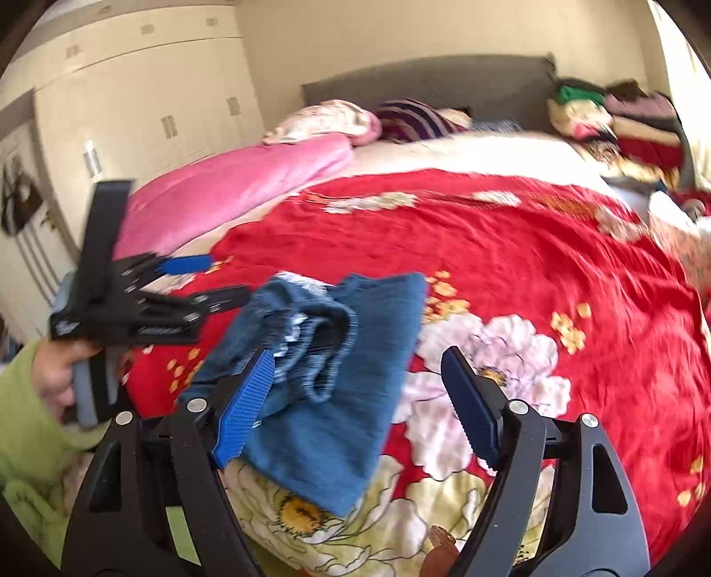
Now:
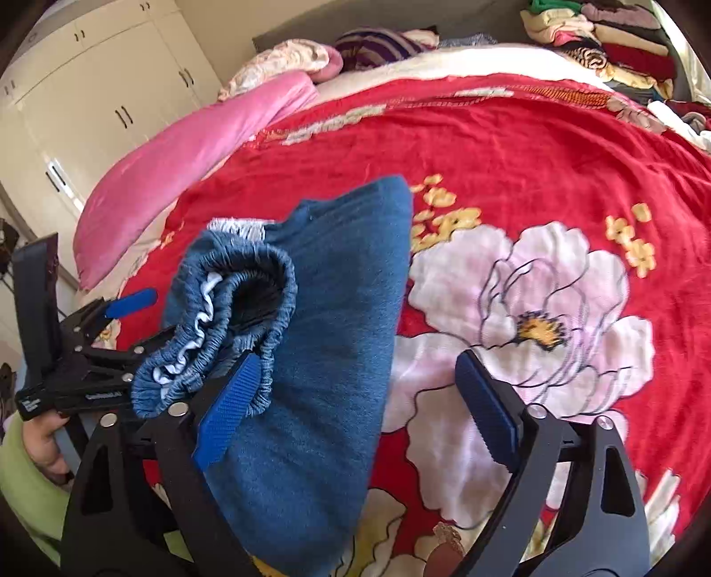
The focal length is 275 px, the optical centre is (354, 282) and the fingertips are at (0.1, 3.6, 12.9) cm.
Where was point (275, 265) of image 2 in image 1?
[343, 317]
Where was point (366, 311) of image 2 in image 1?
[393, 353]
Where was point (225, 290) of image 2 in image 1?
[307, 325]
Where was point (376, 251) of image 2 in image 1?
[401, 320]
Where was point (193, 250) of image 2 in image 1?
[266, 290]
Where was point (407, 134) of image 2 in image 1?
[429, 231]
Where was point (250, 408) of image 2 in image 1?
[315, 398]
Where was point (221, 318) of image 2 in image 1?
[302, 341]
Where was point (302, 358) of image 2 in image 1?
[350, 374]
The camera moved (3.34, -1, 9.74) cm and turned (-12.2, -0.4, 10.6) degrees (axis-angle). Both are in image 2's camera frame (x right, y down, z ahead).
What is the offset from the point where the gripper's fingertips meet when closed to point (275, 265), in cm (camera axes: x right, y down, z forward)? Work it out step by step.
In image 1: (343, 317)
Lens distortion: small
Corrected for the turn = (343, 317) rotated by (12.2, 0.4, -10.6) degrees = (346, 260)
Parallax in x = 346 - 275 = 71 px
Pixels from centre = 346 - 354 = -8 px
Depth = (focal length * move right - pixels from centre * move ahead) / parallax = (275 * 3.34 - (-8) * 9.74) / 71 = (918.5 - (-77.92)) / 71 = 996.42 / 71 = 14.0 cm
Right of the camera ~ -4.2 cm
Down from the camera ~ -0.9 cm
Offset = (right, down, depth) - fingertips = (-4.2, -0.9, 14.0) - (0.1, 3.6, 12.9) = (-4.3, -4.5, 1.1) cm
Between the fingers? no
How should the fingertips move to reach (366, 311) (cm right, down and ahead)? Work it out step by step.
In image 1: (393, 353)
Lens distortion: small
Corrected for the turn = (393, 353) rotated by (12.2, 0.4, -10.6) degrees = (401, 285)
Parallax in x = 401 - 366 = 35 px
Pixels from centre = 401 - 354 = 47 px
Depth = (focal length * move right - pixels from centre * move ahead) / parallax = (275 * 3.34 - 47 * 9.74) / 35 = (918.5 - 457.78) / 35 = 460.72 / 35 = 13.2 cm
Right of the camera = (x - centre x) * depth / focal length = (366 - 354) * 13.2 / 275 = 0.6 cm
Down from the camera = (y - centre y) * depth / focal length = (311 - 282) * 13.2 / 275 = 1.4 cm
Offset = (right, down, depth) - fingertips = (0.6, 1.4, 13.2) - (0.1, 3.6, 12.9) = (0.5, -2.2, 0.3) cm
Between the fingers? no
